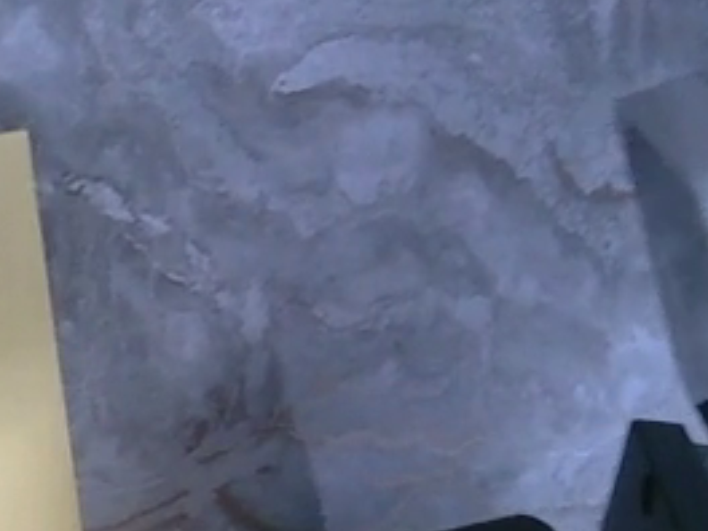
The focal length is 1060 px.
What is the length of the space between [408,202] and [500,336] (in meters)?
0.043

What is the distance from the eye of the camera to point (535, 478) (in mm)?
231

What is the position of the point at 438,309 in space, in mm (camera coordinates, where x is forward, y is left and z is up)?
(195, -15, -8)

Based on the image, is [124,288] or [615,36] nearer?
[124,288]

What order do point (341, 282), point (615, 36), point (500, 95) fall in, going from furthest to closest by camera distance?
1. point (615, 36)
2. point (500, 95)
3. point (341, 282)

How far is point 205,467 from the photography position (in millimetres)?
153

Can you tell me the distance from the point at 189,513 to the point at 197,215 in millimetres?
43

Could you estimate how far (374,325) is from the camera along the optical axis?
0.180m

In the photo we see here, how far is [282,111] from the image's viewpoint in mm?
158

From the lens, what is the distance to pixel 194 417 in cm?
15.0

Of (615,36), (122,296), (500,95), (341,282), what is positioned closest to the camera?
(122,296)

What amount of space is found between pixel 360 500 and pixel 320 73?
73mm

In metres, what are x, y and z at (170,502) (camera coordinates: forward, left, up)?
(0.148, 0.027, -0.034)

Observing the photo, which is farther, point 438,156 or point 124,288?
point 438,156

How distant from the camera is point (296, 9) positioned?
6.23 inches

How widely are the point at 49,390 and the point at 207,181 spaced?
0.123ft

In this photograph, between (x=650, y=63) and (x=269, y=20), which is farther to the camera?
(x=650, y=63)

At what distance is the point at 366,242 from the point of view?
17.6 centimetres

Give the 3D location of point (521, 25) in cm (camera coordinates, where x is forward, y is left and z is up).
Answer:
(20.5, -3.1, 4.4)

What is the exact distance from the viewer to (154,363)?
143 mm

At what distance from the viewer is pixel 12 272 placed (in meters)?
0.124

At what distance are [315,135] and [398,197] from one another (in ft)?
0.078

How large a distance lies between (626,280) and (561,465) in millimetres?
47
